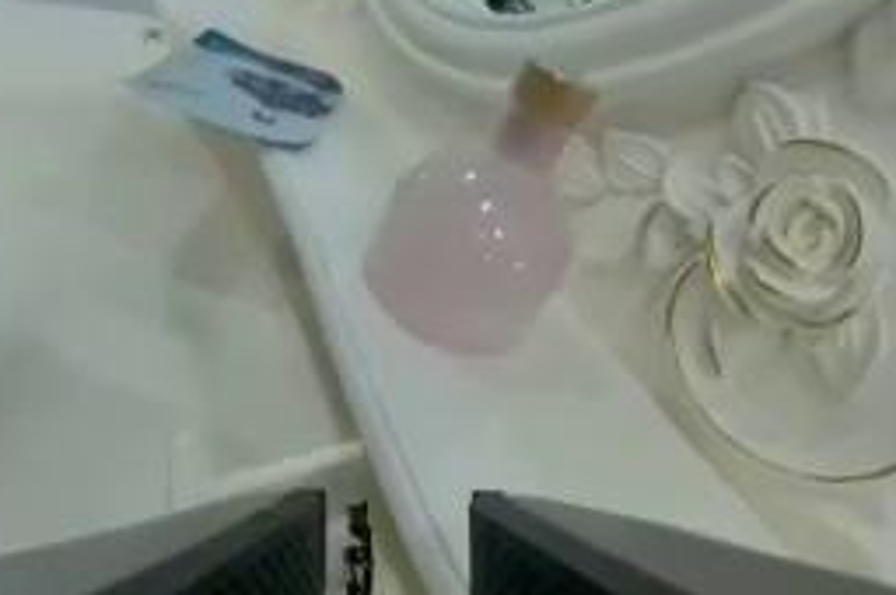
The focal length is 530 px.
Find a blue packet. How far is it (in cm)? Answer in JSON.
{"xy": [236, 89], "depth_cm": 31.4}
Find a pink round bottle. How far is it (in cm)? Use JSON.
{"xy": [474, 246], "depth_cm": 18.9}
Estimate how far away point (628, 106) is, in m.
0.22
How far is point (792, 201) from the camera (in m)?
0.16
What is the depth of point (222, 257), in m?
0.34
